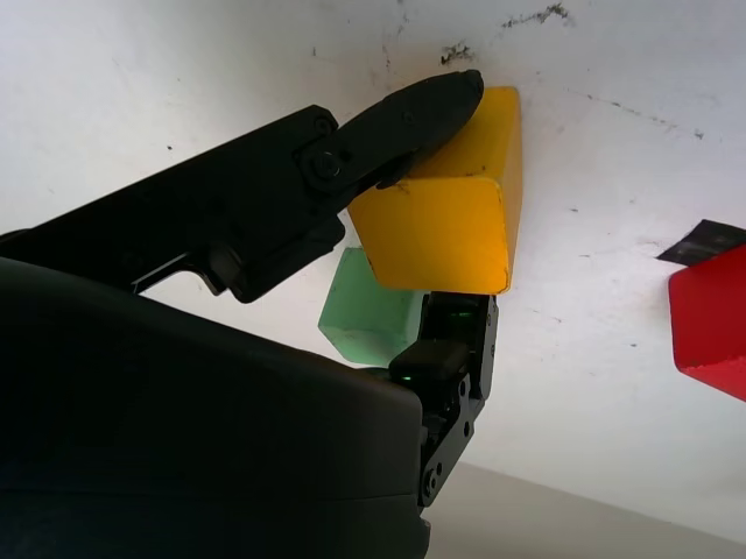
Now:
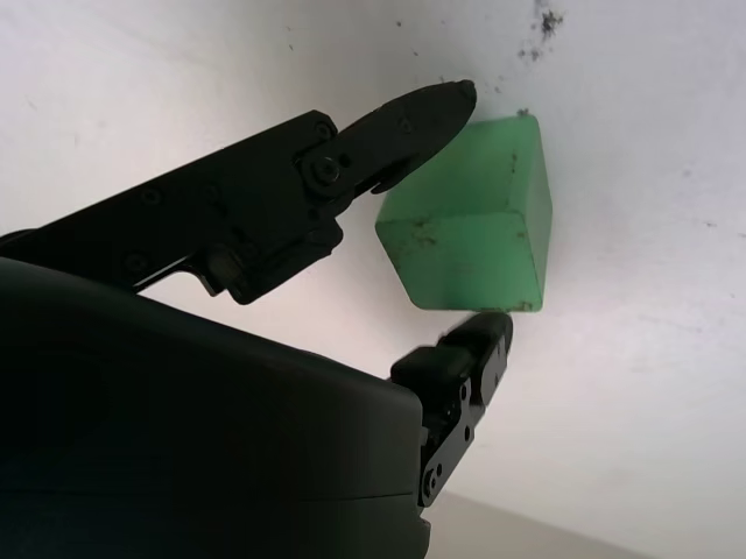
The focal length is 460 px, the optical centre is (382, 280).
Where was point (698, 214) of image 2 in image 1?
[528, 308]
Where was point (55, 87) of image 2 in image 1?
[63, 185]
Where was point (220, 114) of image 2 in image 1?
hidden
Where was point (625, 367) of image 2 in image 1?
[502, 378]
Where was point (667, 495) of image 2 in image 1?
[548, 453]
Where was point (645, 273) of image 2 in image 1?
[503, 331]
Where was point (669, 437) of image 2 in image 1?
[541, 419]
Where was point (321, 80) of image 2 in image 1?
hidden
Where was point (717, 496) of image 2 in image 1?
[580, 454]
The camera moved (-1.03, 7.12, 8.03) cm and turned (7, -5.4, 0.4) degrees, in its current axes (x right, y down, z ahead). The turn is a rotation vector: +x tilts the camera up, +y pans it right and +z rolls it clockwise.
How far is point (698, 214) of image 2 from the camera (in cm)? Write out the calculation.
Match in image 1: (528, 308)
Lens distortion: small
Without the rotation = (528, 308) rotated by (-7, 5.4, -0.4) degrees = (580, 366)
Parallax in y = 366 − 214 = 152 px
Pixels from centre = 366 − 280 = 86 px
Depth = (focal length × move down − pixels from centre × move ahead) ÷ parallax = (460 × 7.12 − 86 × 8.03) ÷ 152 = (3275.2 − 690.58) ÷ 152 = 2584.62 ÷ 152 = 17.0 cm
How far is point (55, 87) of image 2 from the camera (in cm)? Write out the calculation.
Match in image 1: (63, 185)
Lens distortion: small
Without the rotation = (63, 185) rotated by (-7, 5.4, -0.4) degrees = (128, 248)
Parallax in y = 248 − 87 = 161 px
Pixels from centre = 248 − 280 = -32 px
Depth = (focal length × move down − pixels from centre × move ahead) ÷ parallax = (460 × 7.12 − (-32) × 8.03) ÷ 161 = (3275.2 − (-256.96)) ÷ 161 = 3532.16 ÷ 161 = 21.9 cm
